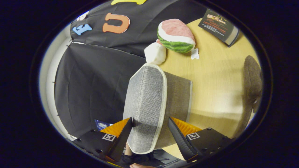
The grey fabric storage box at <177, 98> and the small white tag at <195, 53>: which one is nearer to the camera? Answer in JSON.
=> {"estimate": "grey fabric storage box"}
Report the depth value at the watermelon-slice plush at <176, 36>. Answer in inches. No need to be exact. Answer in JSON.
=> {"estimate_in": 8}
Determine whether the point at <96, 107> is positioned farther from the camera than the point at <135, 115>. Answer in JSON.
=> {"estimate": true}
